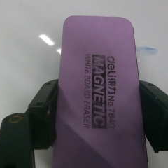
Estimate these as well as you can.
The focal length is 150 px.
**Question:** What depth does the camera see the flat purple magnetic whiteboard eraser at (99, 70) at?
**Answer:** 3.3 inches

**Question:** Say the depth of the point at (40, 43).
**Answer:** 5.3 inches

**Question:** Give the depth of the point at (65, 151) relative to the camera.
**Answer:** 2.9 inches

